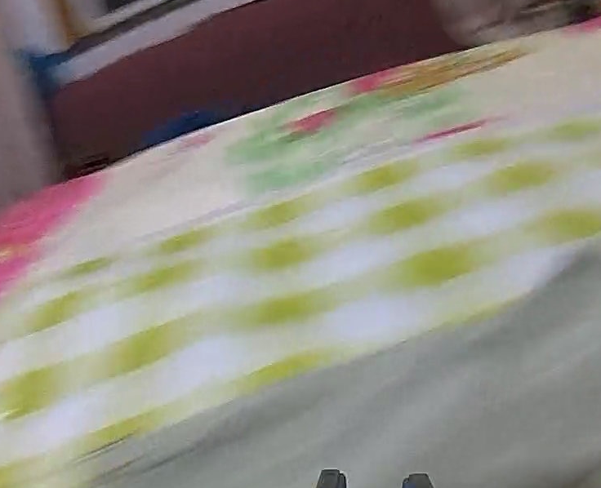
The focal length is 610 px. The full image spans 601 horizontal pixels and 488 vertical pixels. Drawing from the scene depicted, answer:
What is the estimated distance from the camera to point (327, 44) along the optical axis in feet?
7.051

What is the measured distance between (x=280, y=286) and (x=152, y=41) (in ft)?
6.879

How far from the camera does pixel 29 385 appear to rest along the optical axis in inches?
17.75

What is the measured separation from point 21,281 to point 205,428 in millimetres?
615

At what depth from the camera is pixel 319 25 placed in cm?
213.6

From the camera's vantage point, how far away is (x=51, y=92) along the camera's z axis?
2289 millimetres

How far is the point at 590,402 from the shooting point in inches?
8.83

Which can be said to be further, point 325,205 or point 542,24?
point 542,24

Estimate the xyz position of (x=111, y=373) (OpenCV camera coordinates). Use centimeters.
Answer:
(-13.8, 8.9, 42.0)

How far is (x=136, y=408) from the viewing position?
365mm

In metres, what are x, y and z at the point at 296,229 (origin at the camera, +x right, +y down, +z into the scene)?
(-0.004, -0.014, 0.578)

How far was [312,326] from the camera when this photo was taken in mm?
385

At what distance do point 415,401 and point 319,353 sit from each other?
0.296 feet

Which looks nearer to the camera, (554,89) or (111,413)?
(111,413)

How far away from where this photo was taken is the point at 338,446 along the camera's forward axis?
10.37 inches

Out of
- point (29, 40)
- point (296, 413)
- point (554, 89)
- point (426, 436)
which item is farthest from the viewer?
point (29, 40)

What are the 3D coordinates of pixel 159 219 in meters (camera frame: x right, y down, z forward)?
(-0.183, -0.035, 0.783)

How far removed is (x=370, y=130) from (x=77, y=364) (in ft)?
1.706

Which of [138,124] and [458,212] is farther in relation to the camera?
[138,124]

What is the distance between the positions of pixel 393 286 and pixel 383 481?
0.651 ft

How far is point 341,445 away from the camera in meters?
0.264

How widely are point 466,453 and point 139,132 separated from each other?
217.7 centimetres

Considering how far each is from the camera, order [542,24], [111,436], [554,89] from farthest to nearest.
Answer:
[542,24]
[554,89]
[111,436]
